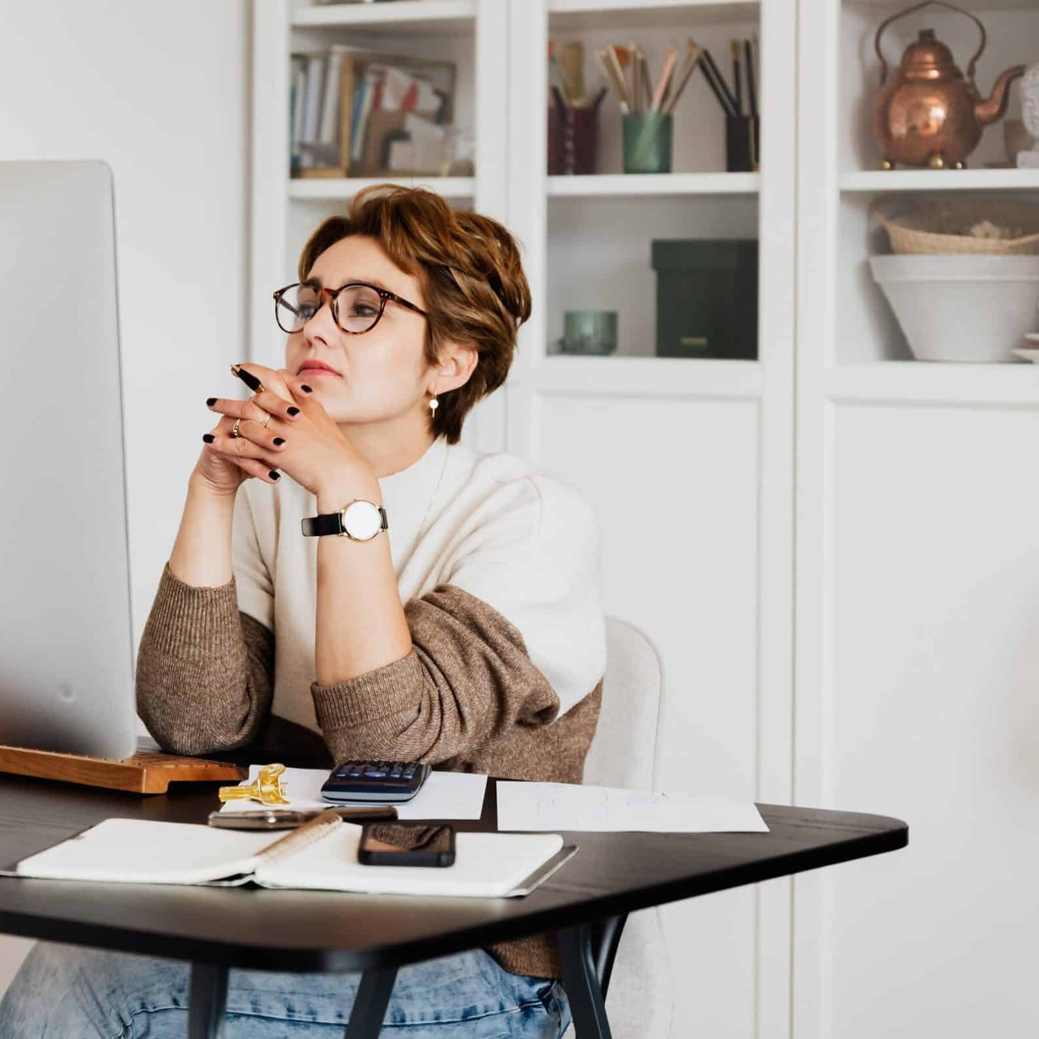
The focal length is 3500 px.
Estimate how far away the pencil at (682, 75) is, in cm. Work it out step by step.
Opposite edges: (693, 40), (668, 113)
Real size across the line of sight ≈ 11.0 cm
Apparent size = sqrt((693 - 668)^2 + (113 - 40)^2) = 77 px
Distance from the camera = focal length * real size / apparent size = 3500 * 11.0 / 77 = 500.0 cm
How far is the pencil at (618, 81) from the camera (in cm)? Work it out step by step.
Opposite edges: (621, 45), (621, 111)
Real size across the line of sight ≈ 9.6 cm
Apparent size = 111 - 45 = 66 px
Distance from the camera = focal length * real size / apparent size = 3500 * 9.6 / 66 = 509.1 cm
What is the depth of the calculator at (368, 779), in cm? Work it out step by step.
Opposite edges: (325, 780), (424, 782)
Real size across the line of sight ≈ 8.5 cm
Apparent size = sqrt((424 - 325)^2 + (782 - 780)^2) = 99 px
Distance from the camera = focal length * real size / apparent size = 3500 * 8.5 / 99 = 300.5 cm
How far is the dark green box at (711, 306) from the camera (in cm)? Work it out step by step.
Opposite edges: (704, 239), (704, 359)
Real size across the line of sight ≈ 16.9 cm
Apparent size = 359 - 239 = 120 px
Distance from the camera = focal length * real size / apparent size = 3500 * 16.9 / 120 = 492.9 cm
